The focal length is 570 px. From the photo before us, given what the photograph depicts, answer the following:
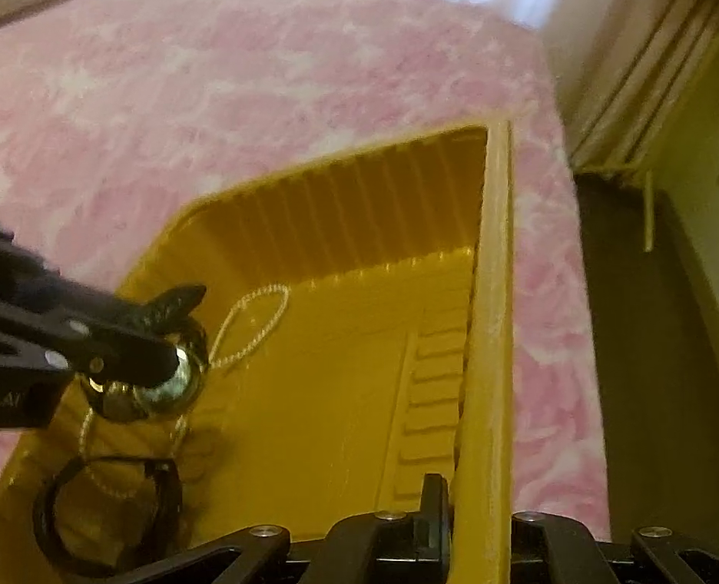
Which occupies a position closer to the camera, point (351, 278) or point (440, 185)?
point (440, 185)

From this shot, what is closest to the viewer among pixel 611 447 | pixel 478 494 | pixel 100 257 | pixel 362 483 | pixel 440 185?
pixel 478 494

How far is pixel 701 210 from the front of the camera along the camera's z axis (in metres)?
1.674

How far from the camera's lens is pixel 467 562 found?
0.292 feet

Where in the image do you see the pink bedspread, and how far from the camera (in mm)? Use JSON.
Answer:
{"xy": [228, 75], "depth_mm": 633}

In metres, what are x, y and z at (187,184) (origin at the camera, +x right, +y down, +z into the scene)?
(-0.139, -0.087, 0.441)

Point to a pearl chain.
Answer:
(255,321)

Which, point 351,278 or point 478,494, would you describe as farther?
point 351,278

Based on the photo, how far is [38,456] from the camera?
179 mm

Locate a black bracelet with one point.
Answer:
(105,513)

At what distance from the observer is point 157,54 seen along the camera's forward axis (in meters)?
0.649

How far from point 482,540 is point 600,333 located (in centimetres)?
137.4

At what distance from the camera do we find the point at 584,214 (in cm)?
174.8

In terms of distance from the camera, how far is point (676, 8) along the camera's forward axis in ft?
4.767

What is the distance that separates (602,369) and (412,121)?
0.886m

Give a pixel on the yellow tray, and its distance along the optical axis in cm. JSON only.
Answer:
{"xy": [336, 390], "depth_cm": 23.3}

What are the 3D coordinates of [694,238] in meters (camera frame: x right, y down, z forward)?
(1.099, -0.202, 1.672)

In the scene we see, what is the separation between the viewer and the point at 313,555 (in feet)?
0.272

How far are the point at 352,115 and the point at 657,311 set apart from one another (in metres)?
1.234

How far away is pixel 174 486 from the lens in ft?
0.666

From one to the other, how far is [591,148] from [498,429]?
6.352 ft
